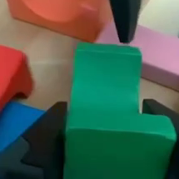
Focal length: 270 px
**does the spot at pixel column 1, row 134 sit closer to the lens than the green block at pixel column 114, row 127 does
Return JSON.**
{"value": false}

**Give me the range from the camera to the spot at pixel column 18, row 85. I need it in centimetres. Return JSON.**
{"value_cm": 12.3}

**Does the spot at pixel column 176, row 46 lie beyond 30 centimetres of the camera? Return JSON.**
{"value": false}

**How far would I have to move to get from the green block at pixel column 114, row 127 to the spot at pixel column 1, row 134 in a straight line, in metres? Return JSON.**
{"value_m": 0.062}

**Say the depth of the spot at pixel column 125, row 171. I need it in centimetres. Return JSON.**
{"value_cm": 7.9}

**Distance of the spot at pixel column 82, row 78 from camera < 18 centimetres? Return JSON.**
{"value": true}

